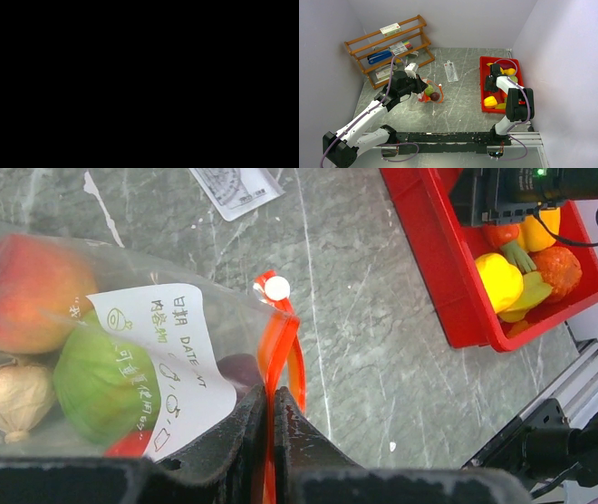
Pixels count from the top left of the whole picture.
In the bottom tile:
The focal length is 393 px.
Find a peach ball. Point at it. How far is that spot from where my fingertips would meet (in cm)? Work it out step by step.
Where the fingertips would meet: at (269, 392), depth ≈ 14.9 cm
Peach ball: at (16, 303), depth ≈ 23.0 cm
Ahead = object depth − fingertip depth = 23.0 − 14.9 = 8.1 cm
Right of the fingertips ≈ -15.5 cm
Down from the fingertips ≈ -4.3 cm
Straight-line distance = √(ahead² + right² + down²) = √(8.1² + (-15.5)² + (-4.3)²) = 18.0 cm
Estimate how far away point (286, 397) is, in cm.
12.5
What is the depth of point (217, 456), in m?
0.08
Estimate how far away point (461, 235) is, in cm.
42.8
